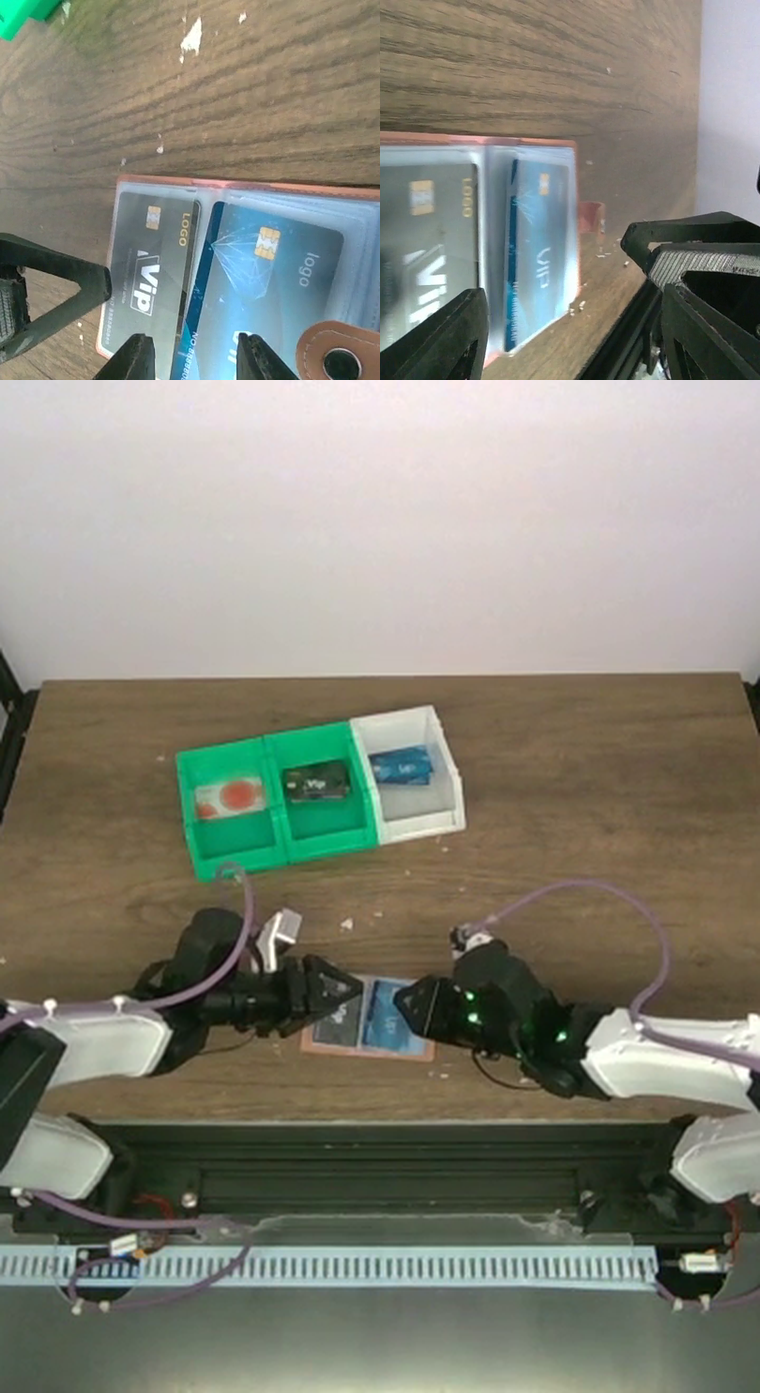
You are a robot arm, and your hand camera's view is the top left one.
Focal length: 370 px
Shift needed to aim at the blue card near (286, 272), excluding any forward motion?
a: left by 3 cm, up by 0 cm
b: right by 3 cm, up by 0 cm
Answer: b
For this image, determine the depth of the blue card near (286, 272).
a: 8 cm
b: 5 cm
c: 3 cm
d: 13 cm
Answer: d
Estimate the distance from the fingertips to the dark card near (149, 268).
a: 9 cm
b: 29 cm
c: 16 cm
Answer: a
